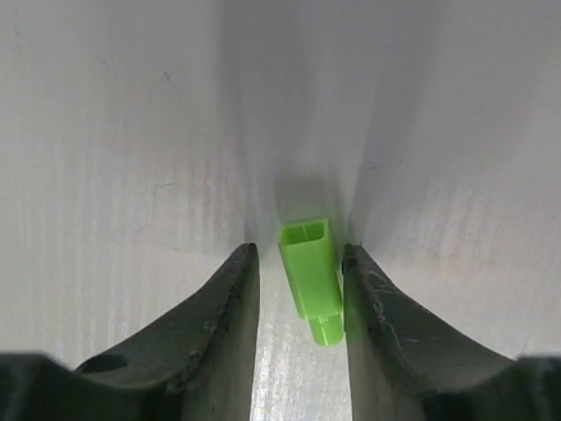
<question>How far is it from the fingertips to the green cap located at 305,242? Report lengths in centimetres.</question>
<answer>roughly 0.9 centimetres</answer>
